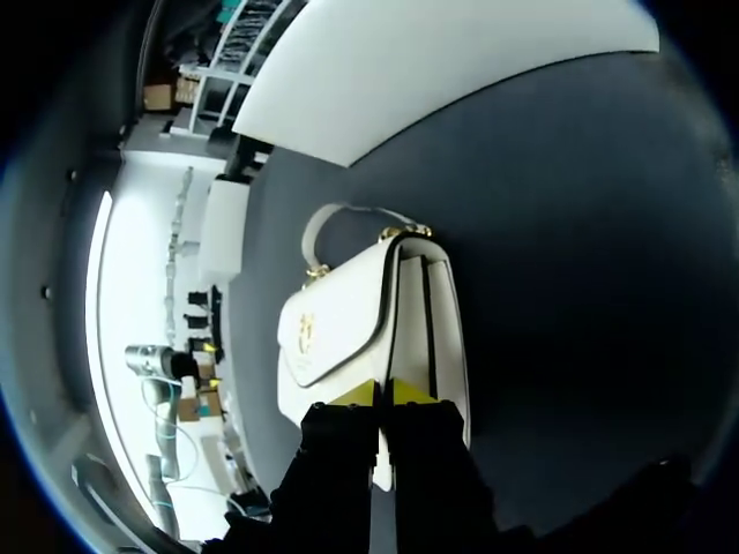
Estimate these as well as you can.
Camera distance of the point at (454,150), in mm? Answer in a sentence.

The point at (454,150) lies at roughly 165 mm from the camera.

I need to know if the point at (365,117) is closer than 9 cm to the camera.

no

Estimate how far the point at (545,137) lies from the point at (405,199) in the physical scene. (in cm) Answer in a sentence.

Going straight from the point at (405,199) to the point at (545,137) covers 12.6 cm.

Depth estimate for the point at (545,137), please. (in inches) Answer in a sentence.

Along the camera's viewing axis, the point at (545,137) is 4.4 in out.

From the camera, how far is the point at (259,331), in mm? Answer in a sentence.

The point at (259,331) lies at roughly 498 mm from the camera.

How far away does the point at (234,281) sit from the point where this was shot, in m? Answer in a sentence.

From where the picture was taken, the point at (234,281) is about 0.769 m away.

